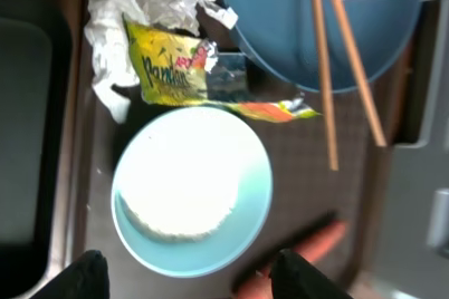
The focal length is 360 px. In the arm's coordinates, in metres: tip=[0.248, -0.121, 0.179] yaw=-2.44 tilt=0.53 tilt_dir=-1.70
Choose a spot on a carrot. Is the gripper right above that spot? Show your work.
Carrot: at (252, 297)
Where the gripper would land: (84, 161)
Gap right in the image ≈ 0.135 m
Gap up in the image ≈ -0.123 m
Image right, in the arm's axes = (cos(yaw), sin(yaw)) = (cos(-2.44), sin(-2.44)) = (-0.764, -0.645)
Image up, in the arm's axes = (-sin(yaw), cos(yaw)) = (0.645, -0.764)
Move = gap right × image right + gap up × image up = 0.135 × (-0.764, -0.645) + (-0.123) × (0.645, -0.764) = (-0.182, 0.007) m
New position = tip + move = (0.248, -0.121) + (-0.182, 0.007) = (0.066, -0.114) m
Distance to move = √((-0.182)² + 0.007²) = 0.182 m
Lined up (within 0.02 m)? 0.182 ≥ 0.02, so no
